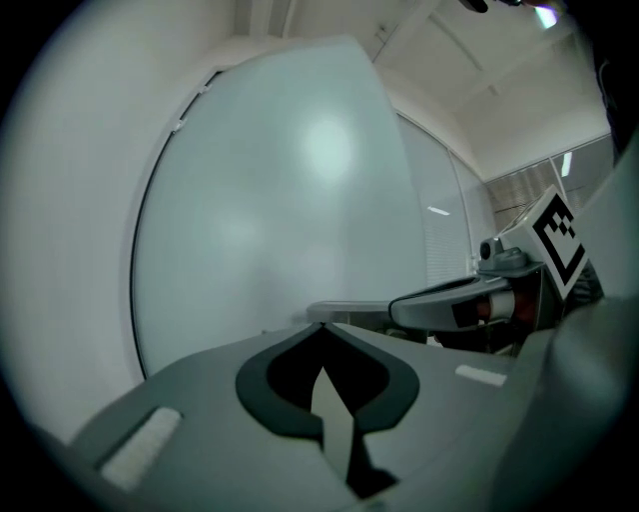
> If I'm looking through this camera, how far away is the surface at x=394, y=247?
65.2cm.
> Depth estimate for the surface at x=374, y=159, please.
66.5cm.
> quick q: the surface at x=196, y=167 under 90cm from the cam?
Yes.
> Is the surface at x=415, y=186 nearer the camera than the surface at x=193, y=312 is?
No.
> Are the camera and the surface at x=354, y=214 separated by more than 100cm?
No.
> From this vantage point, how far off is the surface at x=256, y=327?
47.0cm.
